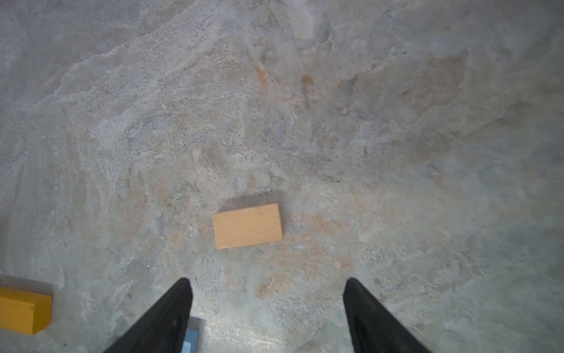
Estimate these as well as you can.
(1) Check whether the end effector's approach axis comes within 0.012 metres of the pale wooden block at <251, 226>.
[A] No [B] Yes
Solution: A
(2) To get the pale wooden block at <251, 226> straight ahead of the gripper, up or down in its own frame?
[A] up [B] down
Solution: B
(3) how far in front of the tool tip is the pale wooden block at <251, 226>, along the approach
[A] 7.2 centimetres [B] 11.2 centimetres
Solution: A
